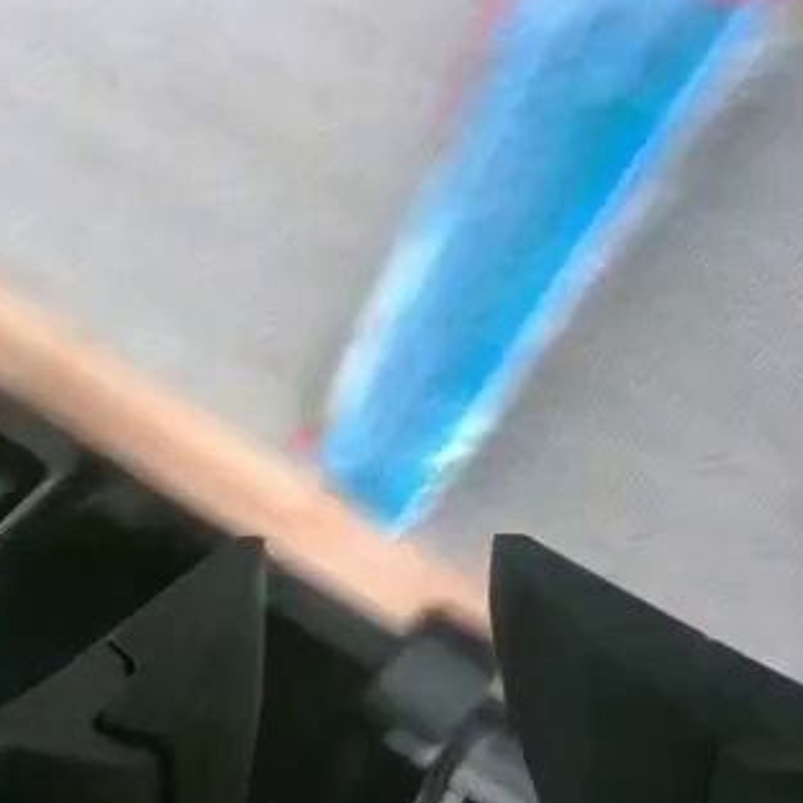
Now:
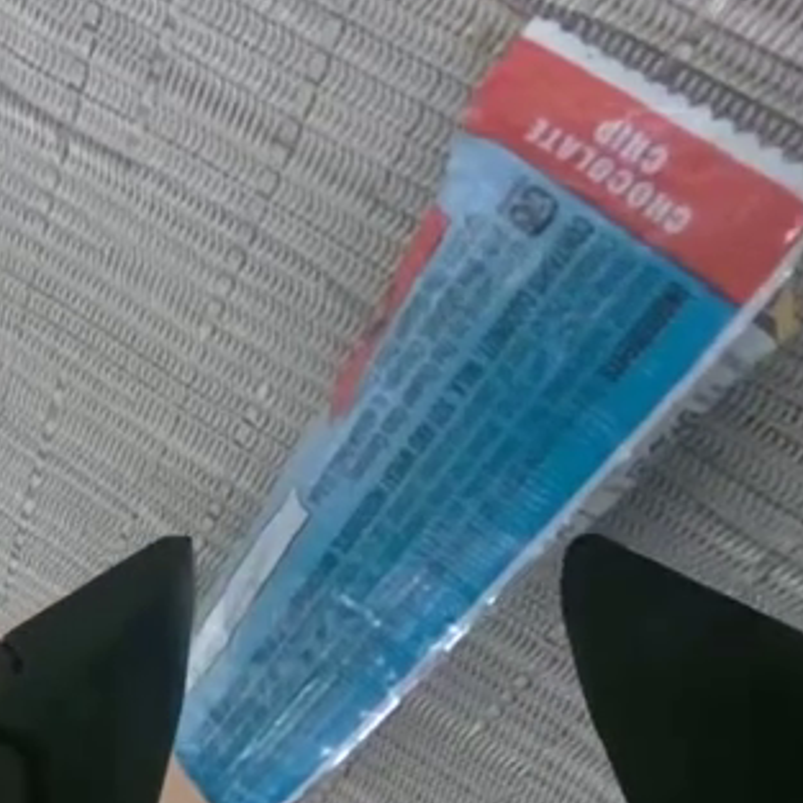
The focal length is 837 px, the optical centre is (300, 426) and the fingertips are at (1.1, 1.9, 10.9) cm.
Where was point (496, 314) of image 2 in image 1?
[545, 55]
